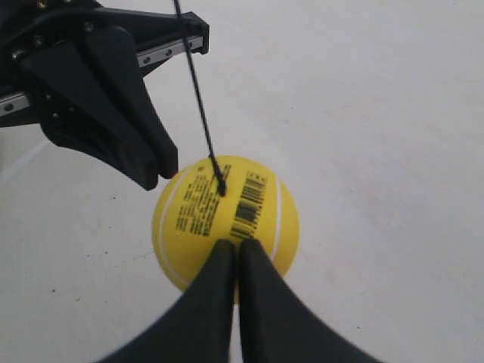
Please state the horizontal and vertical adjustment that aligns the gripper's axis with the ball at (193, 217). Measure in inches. 0.6 inches to the left and 0.6 inches up in the end effector's frame.
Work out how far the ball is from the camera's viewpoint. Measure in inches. 4.7 inches or so.
